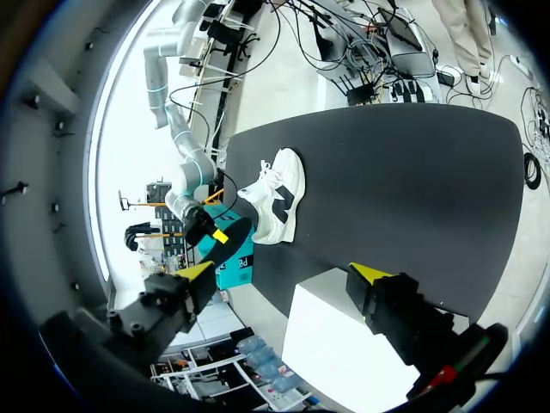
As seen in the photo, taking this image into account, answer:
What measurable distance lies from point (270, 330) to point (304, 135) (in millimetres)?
2549

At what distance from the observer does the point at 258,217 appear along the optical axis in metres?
0.71

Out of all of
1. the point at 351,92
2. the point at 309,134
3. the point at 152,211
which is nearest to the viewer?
the point at 309,134

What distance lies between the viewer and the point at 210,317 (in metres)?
2.70

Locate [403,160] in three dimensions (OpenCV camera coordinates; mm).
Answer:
(242, -79, 293)

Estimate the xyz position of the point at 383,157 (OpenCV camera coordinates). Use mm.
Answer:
(215, -89, 328)

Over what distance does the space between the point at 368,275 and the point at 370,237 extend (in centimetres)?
31.1

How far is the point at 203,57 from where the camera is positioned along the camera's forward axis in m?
2.38

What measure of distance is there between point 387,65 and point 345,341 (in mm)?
1303

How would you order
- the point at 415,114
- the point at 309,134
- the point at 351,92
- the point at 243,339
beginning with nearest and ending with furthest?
the point at 415,114 → the point at 309,134 → the point at 351,92 → the point at 243,339

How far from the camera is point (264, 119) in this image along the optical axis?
209.5 cm

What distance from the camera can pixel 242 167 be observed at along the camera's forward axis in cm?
82.1

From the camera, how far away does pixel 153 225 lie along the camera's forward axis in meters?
2.35

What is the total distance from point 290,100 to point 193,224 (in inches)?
66.99

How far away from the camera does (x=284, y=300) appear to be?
593mm

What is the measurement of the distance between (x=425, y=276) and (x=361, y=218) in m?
0.20

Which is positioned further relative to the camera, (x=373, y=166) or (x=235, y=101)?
(x=235, y=101)

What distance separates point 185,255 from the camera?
2.82 metres

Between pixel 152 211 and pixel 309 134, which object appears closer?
pixel 309 134

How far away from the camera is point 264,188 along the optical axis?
0.48 m

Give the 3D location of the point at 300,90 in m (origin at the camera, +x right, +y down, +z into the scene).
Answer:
(0.195, -1.119, 1.599)

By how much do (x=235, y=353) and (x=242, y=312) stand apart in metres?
0.80

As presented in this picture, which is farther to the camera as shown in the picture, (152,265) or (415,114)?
(152,265)
